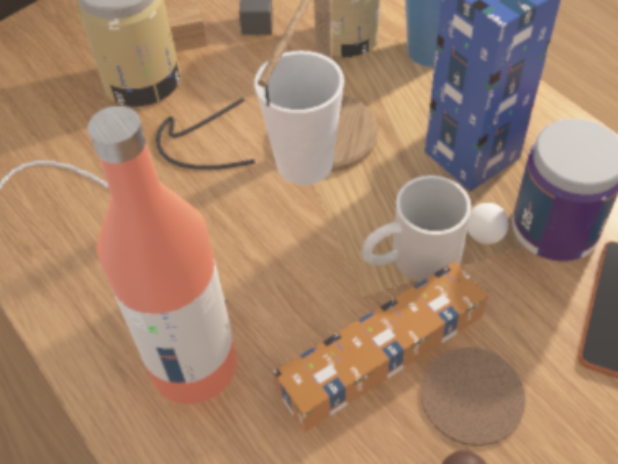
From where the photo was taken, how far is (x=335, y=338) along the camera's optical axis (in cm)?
67.5

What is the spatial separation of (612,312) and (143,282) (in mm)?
423

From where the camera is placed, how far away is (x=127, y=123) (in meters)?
0.47

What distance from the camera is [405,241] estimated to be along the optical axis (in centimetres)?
71.1

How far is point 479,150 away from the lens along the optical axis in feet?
2.48

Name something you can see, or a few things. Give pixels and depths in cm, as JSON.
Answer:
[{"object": "cup", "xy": [425, 2], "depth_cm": 83.9}, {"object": "mug", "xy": [430, 213], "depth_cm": 76.3}]

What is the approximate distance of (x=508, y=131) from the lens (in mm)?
772

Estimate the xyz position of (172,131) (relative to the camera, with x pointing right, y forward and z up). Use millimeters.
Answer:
(-148, 870, 109)

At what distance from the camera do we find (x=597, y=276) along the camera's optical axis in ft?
2.41

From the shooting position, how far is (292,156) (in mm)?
676

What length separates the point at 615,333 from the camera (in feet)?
2.29

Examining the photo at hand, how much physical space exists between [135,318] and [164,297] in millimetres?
43

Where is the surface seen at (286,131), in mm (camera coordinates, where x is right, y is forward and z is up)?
(-19, 648, 82)

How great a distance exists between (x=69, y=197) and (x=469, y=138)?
0.41 meters

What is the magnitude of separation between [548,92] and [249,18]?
359 mm
